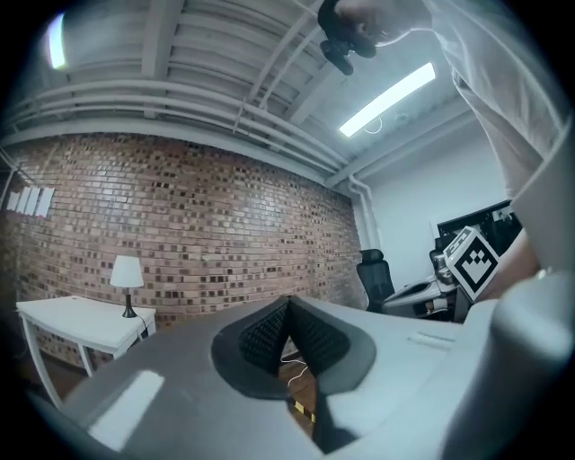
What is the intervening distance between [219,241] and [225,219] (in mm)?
212

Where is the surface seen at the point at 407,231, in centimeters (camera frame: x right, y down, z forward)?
(190.7, 1.9, 175.7)

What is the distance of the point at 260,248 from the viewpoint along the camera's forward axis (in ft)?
4.39

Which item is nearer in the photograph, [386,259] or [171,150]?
[171,150]

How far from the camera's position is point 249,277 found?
3.919 ft

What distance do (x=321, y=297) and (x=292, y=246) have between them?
776mm

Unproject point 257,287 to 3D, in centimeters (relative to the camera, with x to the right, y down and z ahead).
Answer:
(-28.8, 54.7, 120.7)

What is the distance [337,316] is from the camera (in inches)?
2.96

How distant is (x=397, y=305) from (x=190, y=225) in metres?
1.32

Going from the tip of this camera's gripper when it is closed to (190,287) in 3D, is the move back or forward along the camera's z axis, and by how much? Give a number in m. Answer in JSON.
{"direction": "forward", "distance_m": 0.786}

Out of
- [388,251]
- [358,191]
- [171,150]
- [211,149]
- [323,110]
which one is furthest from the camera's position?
[358,191]

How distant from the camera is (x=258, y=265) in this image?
1.28 meters

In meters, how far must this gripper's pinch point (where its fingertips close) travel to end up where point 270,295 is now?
1.30

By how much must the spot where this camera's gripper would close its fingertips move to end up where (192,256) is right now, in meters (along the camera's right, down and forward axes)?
(-0.787, 0.163, 0.859)

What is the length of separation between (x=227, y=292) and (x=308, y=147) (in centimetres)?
192.3

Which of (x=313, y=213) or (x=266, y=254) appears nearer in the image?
(x=266, y=254)

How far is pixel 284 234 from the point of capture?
1.54m

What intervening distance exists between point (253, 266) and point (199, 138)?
1.55 meters

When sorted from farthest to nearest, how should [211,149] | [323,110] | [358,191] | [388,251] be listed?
[358,191] → [388,251] → [323,110] → [211,149]

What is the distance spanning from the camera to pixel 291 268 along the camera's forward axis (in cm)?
148.1

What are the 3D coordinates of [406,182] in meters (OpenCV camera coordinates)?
(1.999, -0.800, 1.789)

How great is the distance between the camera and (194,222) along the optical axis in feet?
3.41

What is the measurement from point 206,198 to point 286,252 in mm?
994

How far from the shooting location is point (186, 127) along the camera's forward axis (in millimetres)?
1139

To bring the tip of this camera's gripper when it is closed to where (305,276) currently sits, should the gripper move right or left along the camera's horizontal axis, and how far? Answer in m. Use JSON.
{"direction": "right", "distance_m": 0.207}

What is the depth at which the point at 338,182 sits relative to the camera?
7.299 ft

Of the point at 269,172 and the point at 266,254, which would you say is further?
the point at 269,172
